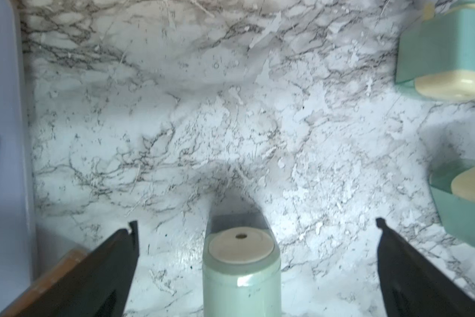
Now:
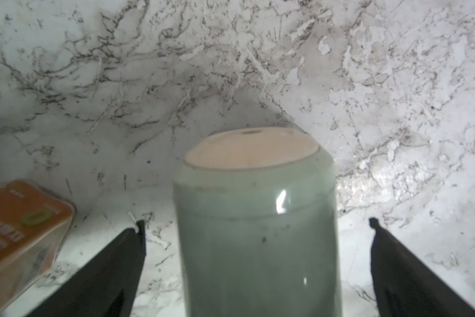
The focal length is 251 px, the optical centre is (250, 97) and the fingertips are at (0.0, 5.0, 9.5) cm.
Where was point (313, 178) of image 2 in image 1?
[272, 265]
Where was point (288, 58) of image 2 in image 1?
[259, 170]
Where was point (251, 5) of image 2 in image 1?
[239, 137]
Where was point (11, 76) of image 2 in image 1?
[75, 175]
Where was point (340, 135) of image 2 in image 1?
[288, 218]
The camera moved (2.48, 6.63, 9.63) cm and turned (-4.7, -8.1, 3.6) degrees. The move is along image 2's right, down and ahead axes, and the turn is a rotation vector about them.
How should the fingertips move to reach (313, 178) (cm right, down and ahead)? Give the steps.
Match in image 1: (272, 265)
Lens distortion: small, but non-square pixels can throw off triangulation
Depth ≈ 10.7 cm
Right of the camera ≈ 2.7 cm
Down from the camera ≈ 3.2 cm
Offset = (right, down, depth) − fingertips = (2.7, 3.2, 10.7) − (0.0, 5.0, 9.5) = (2.7, -1.8, 1.2) cm
Between the fingers? no
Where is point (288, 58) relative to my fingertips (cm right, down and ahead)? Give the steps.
Match in image 1: (259, 170)
Lens distortion: small, but non-square pixels can throw off triangulation
Depth ≈ 15.0 cm
Right of the camera = (x − centre x) × depth ÷ focal length = (288 − 250) × 15.0 ÷ 251 = 2.3 cm
Down from the camera = (y − centre y) × depth ÷ focal length = (58 − 97) × 15.0 ÷ 251 = -2.3 cm
Offset = (right, down, depth) − fingertips = (2.3, -2.3, 15.0) − (0.0, 5.0, 9.5) = (2.3, -7.3, 5.5) cm
Between the fingers? no
